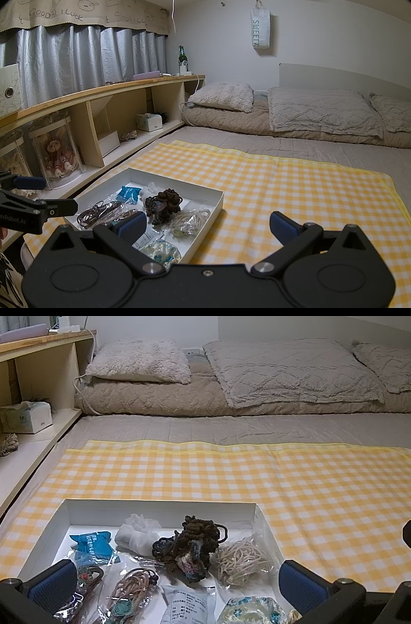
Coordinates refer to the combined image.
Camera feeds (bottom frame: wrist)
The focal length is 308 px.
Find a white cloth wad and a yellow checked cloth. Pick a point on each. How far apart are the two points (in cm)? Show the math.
White cloth wad: pixel (136, 532), depth: about 41.0 cm
Yellow checked cloth: pixel (322, 486), depth: about 58.4 cm
Offset in the image plane: about 36.1 cm
Depth offset = 58.4 - 41.0 = 17.4 cm
Distance = sqrt(offset in the image plane^2 + depth offset^2) = sqrt(36.1^2 + 17.4^2) = 40.1 cm
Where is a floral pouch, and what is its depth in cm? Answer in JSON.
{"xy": [250, 616], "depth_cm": 27.6}
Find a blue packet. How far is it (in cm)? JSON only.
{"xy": [91, 542], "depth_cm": 40.8}
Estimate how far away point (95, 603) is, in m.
0.32
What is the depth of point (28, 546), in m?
0.42
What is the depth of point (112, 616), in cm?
29.9
